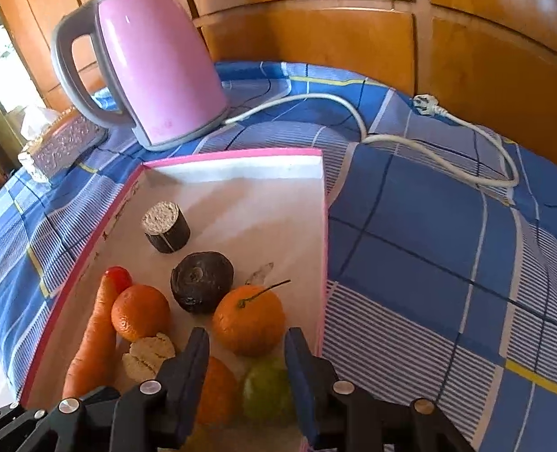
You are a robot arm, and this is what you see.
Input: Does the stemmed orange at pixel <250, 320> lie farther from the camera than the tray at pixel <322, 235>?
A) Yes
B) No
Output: B
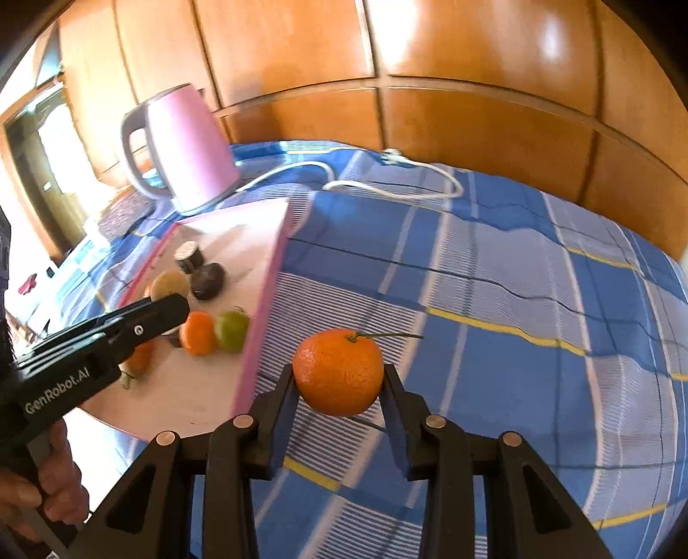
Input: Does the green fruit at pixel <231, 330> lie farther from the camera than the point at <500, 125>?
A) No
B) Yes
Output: A
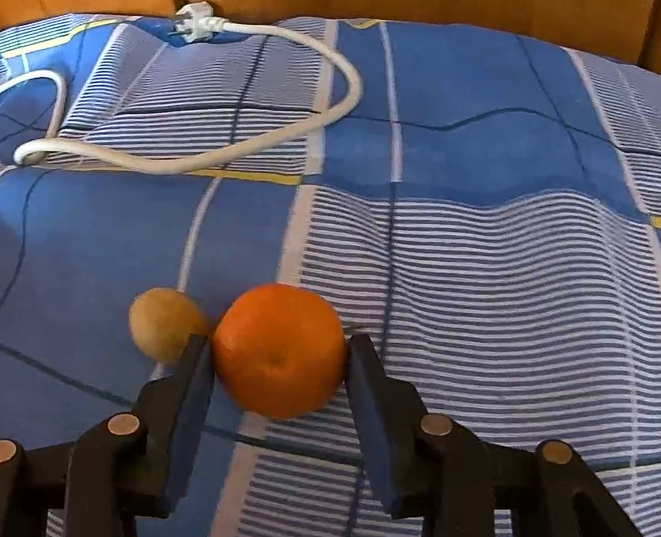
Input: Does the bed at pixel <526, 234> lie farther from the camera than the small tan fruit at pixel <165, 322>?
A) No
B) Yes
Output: B
